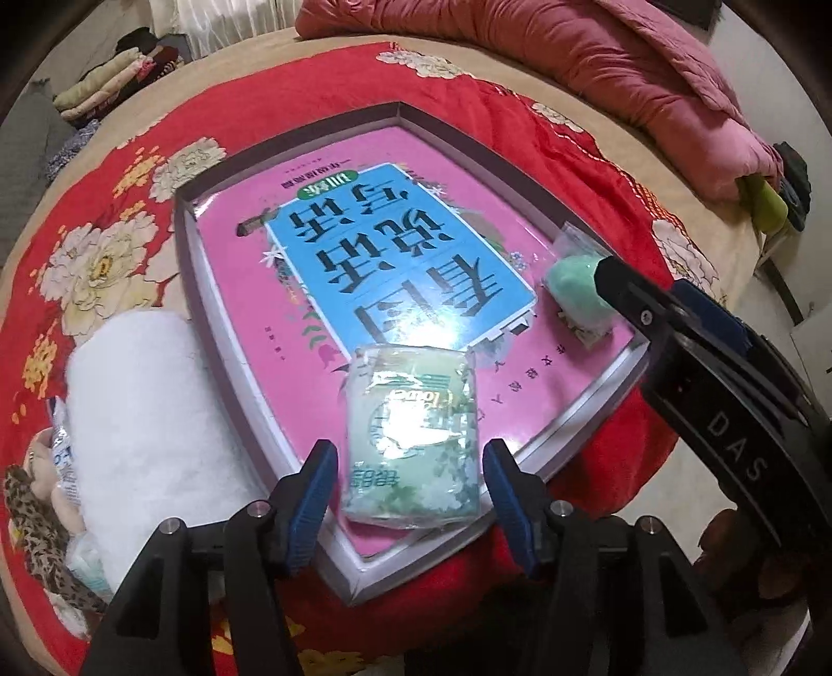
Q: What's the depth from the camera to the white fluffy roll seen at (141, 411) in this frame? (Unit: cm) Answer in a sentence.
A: Measured from the camera, the white fluffy roll seen at (141, 411) is 8.5 centimeters away.
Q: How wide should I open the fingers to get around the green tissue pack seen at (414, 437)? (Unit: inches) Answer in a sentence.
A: The green tissue pack seen at (414, 437) is approximately 2.1 inches in width.
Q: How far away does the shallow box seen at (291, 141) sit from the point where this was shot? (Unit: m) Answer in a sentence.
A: The shallow box seen at (291, 141) has a depth from the camera of 0.217 meters.
